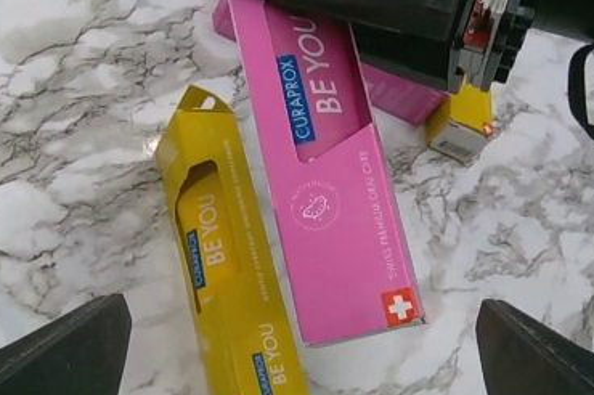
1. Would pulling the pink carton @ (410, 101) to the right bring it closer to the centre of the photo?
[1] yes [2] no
2
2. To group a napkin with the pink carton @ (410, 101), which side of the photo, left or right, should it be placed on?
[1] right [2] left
1
